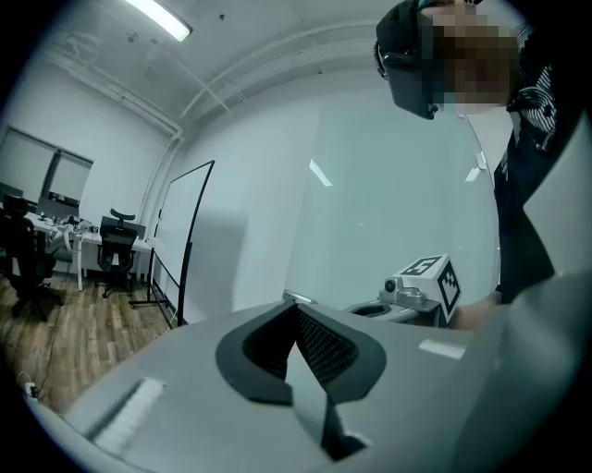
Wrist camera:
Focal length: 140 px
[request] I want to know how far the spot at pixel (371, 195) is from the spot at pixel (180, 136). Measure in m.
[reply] 2.987 m
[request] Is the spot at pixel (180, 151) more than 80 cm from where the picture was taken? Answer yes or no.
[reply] yes
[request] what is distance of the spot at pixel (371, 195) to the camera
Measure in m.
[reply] 0.796 m
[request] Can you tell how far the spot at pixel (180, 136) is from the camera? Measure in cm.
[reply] 167.4 cm
